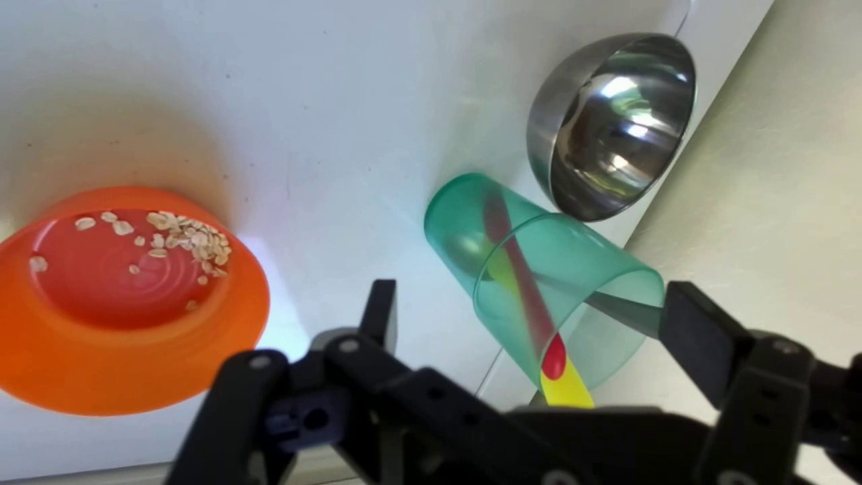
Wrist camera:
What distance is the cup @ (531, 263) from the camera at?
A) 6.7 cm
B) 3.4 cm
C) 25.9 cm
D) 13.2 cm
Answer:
C
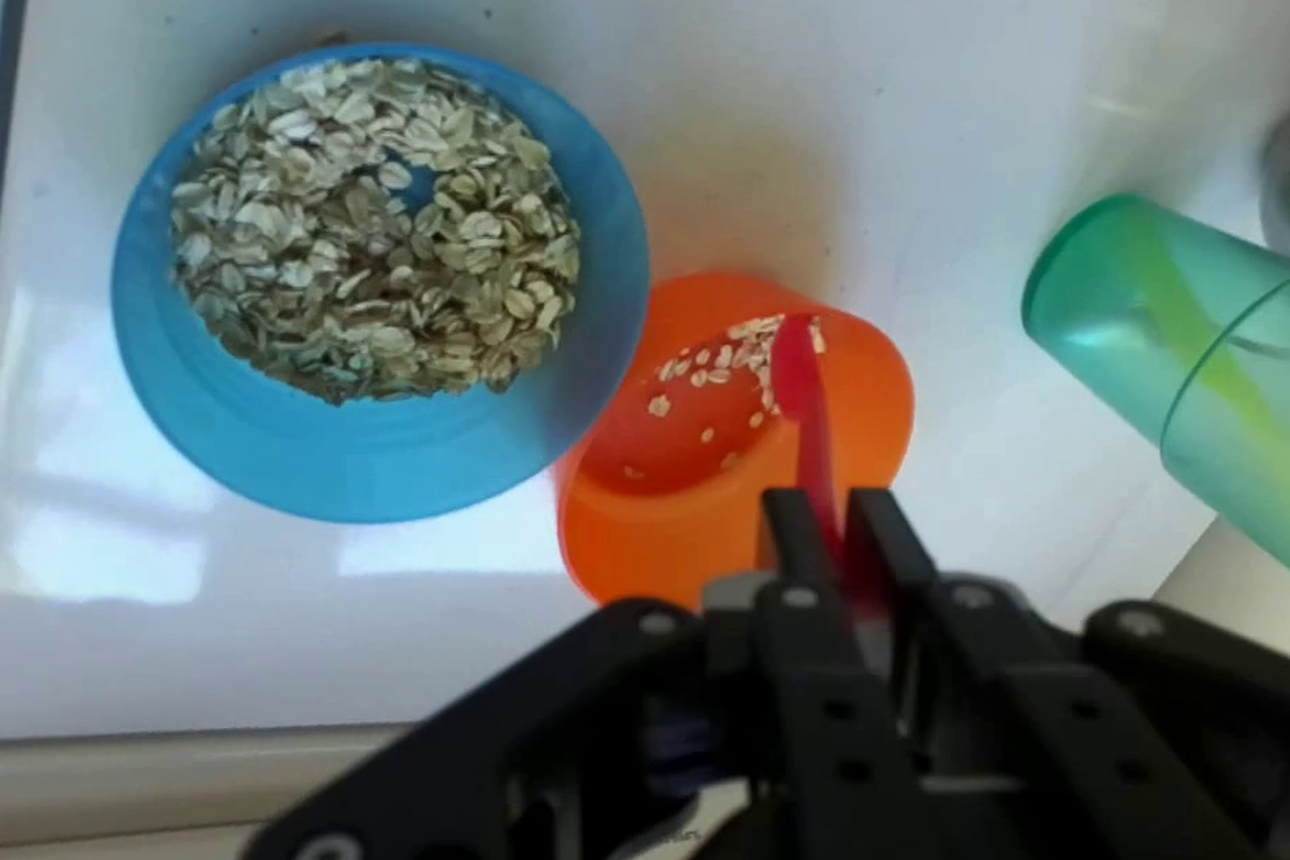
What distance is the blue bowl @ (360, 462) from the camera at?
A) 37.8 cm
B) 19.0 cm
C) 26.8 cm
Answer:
C
